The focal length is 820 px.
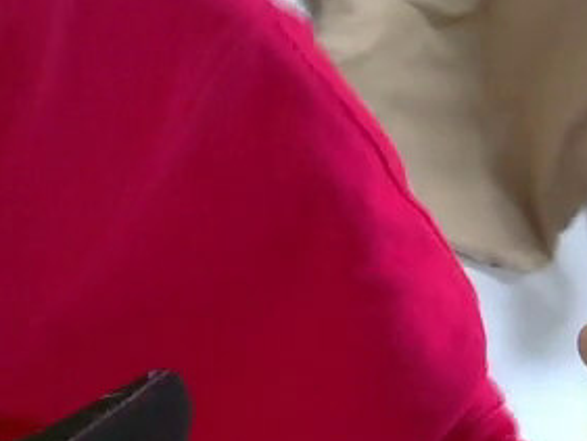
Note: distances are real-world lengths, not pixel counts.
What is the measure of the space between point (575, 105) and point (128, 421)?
573 millimetres

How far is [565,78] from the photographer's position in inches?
25.27

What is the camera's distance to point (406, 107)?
632mm

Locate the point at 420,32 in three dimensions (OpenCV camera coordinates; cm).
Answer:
(10.3, -15.0, 66.4)

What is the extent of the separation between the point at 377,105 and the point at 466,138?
4.48 inches

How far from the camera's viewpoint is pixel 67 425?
0.381ft

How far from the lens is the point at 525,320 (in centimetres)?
63.9

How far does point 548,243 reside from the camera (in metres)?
0.672

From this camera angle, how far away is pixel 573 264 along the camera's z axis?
0.724 metres

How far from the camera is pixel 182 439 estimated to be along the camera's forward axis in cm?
14.9

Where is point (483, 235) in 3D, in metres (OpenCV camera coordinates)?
(0.148, 0.011, 0.624)

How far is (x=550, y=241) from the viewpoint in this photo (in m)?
0.672

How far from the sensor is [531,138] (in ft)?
2.190

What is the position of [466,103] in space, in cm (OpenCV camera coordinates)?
(14.9, -10.0, 69.9)
